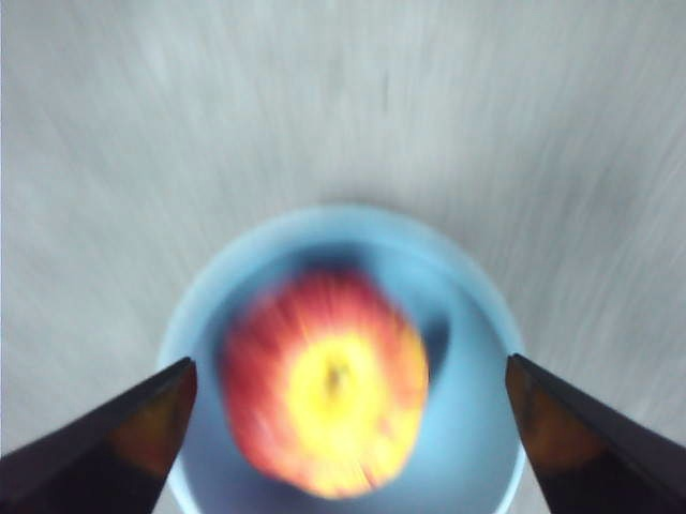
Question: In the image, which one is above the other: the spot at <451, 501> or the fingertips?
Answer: The fingertips appear above the spot at <451, 501> in the image.

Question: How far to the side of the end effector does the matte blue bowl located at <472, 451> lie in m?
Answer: Probably 0.044 meters right.

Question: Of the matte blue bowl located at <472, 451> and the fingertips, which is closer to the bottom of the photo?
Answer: The matte blue bowl located at <472, 451> is closer to the bottom edge than the fingertips.

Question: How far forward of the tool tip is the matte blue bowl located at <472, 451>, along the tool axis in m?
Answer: 0.038 meters forward.

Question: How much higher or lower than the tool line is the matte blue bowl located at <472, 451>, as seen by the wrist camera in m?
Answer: Roughly 0.061 meters down.

